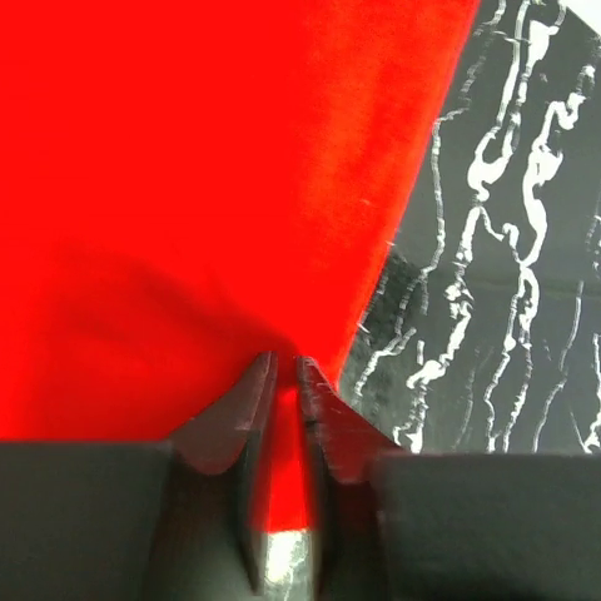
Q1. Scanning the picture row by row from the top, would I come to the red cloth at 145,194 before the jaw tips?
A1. yes

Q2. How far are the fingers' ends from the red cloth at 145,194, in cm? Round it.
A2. 6 cm

